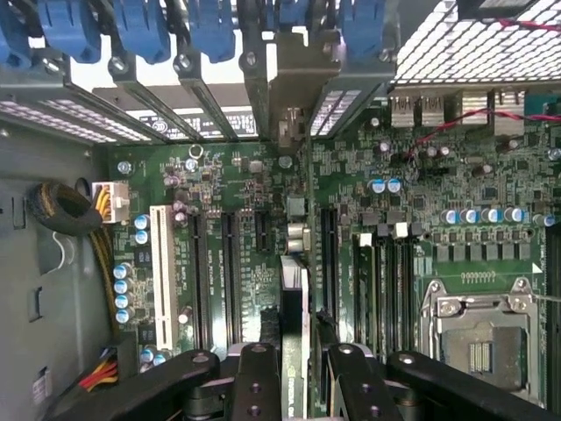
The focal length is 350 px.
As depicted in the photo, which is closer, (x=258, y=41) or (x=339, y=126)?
(x=258, y=41)

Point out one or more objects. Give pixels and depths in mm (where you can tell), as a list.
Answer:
- motherboard (237, 203): 216 mm
- gpu (294, 351)

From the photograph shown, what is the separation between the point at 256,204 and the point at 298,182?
30 millimetres

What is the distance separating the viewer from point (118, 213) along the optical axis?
0.199m

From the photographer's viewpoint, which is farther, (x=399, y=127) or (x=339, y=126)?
(x=399, y=127)

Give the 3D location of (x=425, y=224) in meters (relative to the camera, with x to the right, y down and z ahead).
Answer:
(0.092, 0.006, 0.217)

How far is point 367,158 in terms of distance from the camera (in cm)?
21.6

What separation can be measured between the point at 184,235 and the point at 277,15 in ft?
0.488

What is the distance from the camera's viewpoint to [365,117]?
0.691 feet

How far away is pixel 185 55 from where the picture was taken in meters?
0.103

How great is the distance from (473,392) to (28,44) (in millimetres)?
153

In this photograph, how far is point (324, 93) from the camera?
12.4cm

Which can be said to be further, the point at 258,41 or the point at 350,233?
the point at 350,233

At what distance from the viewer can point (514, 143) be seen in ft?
0.675

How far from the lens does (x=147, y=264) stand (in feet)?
0.702

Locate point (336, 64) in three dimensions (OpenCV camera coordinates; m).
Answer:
(0.017, -0.046, 0.105)

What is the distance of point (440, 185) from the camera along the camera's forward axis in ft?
0.711

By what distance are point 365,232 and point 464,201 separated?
0.217 ft
